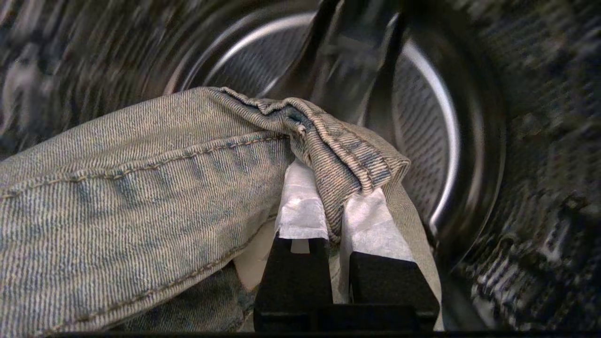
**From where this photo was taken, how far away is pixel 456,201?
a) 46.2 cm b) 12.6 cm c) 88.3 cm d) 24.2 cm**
a

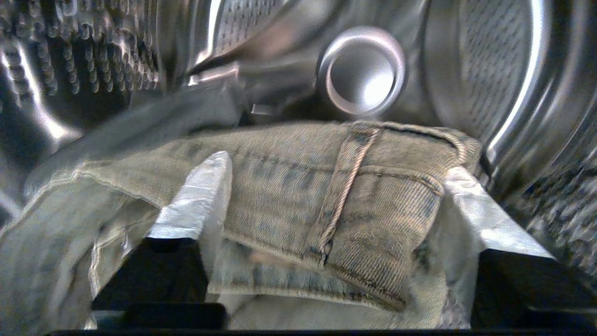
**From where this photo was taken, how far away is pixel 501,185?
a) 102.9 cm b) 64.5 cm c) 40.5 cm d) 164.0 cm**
c

